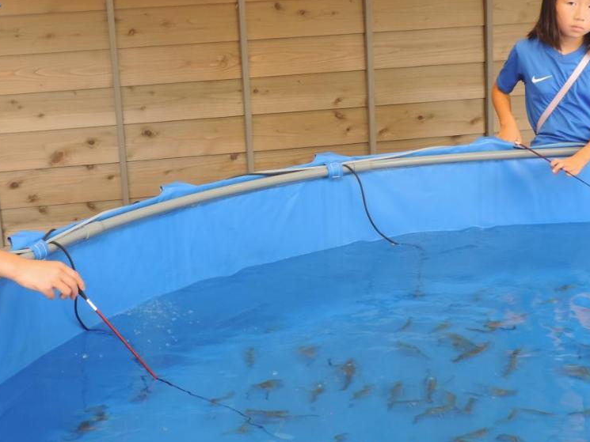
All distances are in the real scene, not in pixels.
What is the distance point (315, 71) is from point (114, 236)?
2.76m

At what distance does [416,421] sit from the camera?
2569 millimetres

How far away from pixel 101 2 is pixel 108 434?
3.44 m

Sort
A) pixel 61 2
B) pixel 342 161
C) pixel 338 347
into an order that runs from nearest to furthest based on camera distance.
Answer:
pixel 338 347, pixel 342 161, pixel 61 2

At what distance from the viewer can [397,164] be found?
4144 mm

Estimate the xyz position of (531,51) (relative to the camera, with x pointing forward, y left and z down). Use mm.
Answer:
(4403, -1078, -778)

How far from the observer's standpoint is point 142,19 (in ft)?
18.1

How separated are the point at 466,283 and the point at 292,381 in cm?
103

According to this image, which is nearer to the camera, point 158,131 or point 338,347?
point 338,347

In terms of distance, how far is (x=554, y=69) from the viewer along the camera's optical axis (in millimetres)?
4340

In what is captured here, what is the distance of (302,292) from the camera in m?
3.61

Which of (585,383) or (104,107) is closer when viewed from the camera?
(585,383)

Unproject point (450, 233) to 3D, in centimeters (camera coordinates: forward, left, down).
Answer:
(428, -68, 5)

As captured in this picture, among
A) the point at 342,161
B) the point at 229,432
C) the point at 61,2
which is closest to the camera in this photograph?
the point at 229,432

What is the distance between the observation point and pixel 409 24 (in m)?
5.82

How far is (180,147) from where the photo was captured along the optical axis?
5.72 m

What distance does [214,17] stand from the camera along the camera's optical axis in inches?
220

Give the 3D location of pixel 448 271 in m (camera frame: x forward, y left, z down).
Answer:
(3.76, -0.59, 0.19)

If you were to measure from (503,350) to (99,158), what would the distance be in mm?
3271

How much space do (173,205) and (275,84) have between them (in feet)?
7.68

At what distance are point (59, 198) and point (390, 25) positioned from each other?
2231mm

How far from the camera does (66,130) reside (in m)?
5.56

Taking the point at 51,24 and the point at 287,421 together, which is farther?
the point at 51,24
